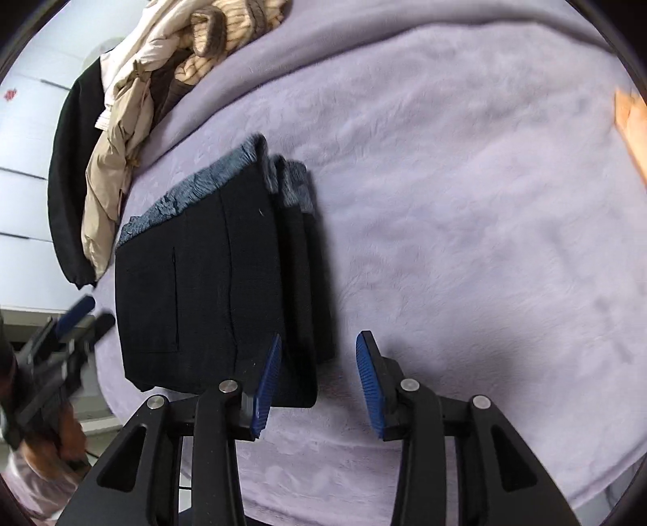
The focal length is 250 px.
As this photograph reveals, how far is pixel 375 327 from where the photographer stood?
0.171 m

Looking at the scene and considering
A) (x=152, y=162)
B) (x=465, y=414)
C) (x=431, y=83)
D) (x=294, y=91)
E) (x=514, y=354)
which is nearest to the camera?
(x=465, y=414)

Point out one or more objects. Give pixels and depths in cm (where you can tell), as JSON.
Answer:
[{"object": "grey patterned waistband", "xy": [197, 187]}, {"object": "lilac bedspread", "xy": [465, 202], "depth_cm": 15.4}]

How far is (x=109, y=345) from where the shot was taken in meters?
0.428

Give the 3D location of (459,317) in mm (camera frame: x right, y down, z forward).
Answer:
(92, 28, 143)

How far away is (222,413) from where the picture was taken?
65 mm

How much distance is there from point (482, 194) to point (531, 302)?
8.5cm

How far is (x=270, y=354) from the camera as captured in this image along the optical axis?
10.1cm

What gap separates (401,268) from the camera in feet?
0.555

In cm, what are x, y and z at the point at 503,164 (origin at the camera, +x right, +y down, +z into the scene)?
(14.4, -8.6, 14.0)

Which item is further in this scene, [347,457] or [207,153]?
[207,153]

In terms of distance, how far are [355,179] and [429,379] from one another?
0.540 feet

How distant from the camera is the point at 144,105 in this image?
11.74 inches

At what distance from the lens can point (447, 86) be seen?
15.2 centimetres

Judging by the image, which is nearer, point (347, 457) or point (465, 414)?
point (465, 414)

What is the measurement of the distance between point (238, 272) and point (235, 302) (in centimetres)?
1.8

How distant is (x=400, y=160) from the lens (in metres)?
0.182

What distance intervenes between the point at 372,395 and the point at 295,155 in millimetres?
216
